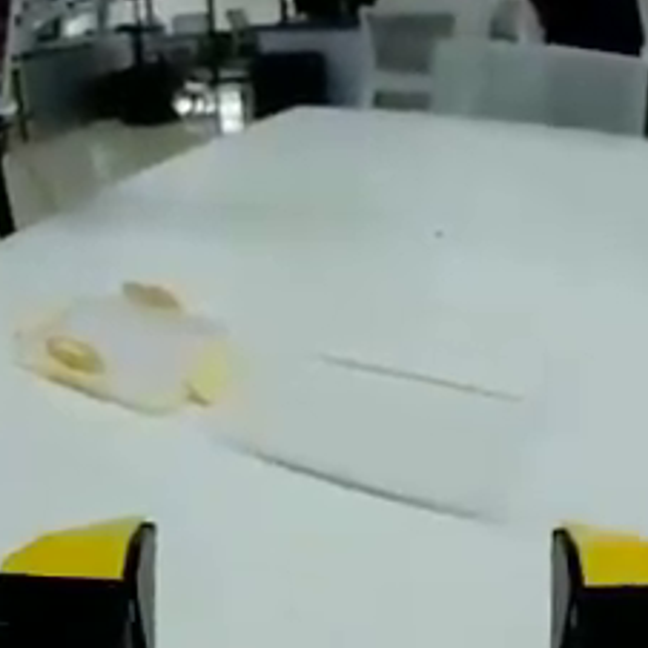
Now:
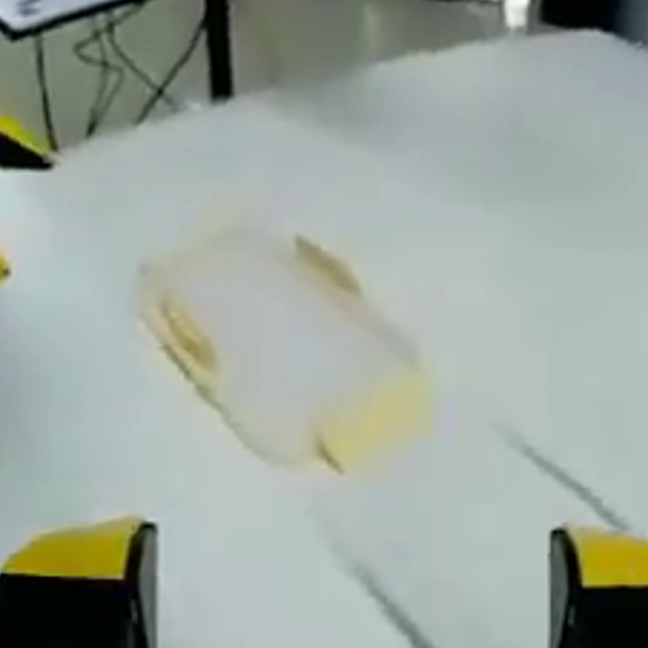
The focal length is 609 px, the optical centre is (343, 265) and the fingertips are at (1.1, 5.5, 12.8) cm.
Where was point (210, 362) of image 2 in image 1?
[96, 367]
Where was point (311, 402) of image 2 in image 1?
[175, 371]
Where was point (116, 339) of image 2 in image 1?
[9, 381]
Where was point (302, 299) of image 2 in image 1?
[146, 316]
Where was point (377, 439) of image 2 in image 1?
[229, 378]
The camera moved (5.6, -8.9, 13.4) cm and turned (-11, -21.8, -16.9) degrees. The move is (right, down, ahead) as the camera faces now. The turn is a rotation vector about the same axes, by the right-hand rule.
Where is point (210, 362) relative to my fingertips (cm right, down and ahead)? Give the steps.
Match in image 1: (96, 367)
Lens distortion: noticeable, but triangulation still works here
Without the rotation = (96, 367) rotated by (11, 21.8, 16.9) degrees = (338, 209)
Shift in y = 209 - 362 = -153 px
Pixels from centre = 209 - 265 = -56 px
Depth = (focal length * move down - pixels from centre * move ahead) / shift = (609 * (-8.9) - (-56) * 13.4) / (-153) = (-5420.1 - (-750.4)) / (-153) = -4669.7 / (-153) = 30.5 cm
Right of the camera: about -6.8 cm
Down from the camera: about 5.0 cm
From the fingertips = (right, down, depth) - fingertips = (-6.8, 5.0, 30.5) - (1.1, 5.5, 12.8) = (-7.9, -0.5, 17.7) cm
Would closing now pinch that exact spot? no
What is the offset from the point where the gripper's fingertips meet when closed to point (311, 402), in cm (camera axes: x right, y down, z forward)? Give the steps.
Match in image 1: (175, 371)
Lens distortion: small
Without the rotation = (175, 371) rotated by (11, 21.8, 16.9) degrees = (404, 234)
Shift in y = 234 - 402 = -168 px
Pixels from centre = 234 - 265 = -31 px
Depth = (focal length * move down - pixels from centre * move ahead) / shift = (609 * (-8.9) - (-31) * 13.4) / (-168) = (-5420.1 - (-415.4)) / (-168) = -5004.7 / (-168) = 29.8 cm
Right of the camera: about -1.6 cm
Down from the camera: about 6.9 cm
From the fingertips = (right, down, depth) - fingertips = (-1.6, 6.9, 29.8) - (1.1, 5.5, 12.8) = (-2.7, 1.4, 17.0) cm
Would closing now pinch that exact spot? no
